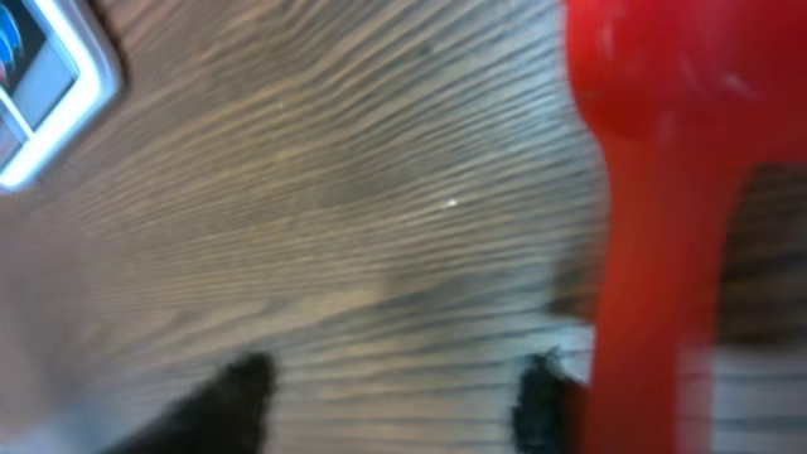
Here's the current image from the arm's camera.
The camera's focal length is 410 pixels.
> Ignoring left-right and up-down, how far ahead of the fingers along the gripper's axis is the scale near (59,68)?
Estimated 96 mm.
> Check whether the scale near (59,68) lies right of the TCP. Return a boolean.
false
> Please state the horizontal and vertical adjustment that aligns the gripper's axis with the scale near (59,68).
It's 133 mm left and 61 mm up in the gripper's frame.
